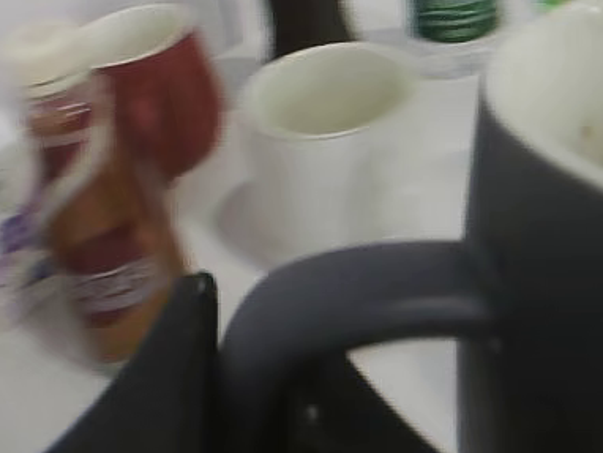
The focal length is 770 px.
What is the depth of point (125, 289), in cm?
32.1
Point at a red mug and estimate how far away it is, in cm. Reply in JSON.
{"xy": [149, 49], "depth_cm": 48.6}
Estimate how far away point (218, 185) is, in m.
0.460
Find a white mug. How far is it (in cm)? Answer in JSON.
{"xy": [329, 112], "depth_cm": 38.8}
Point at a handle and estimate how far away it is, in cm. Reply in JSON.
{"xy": [324, 305], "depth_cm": 8.5}
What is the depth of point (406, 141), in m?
0.333
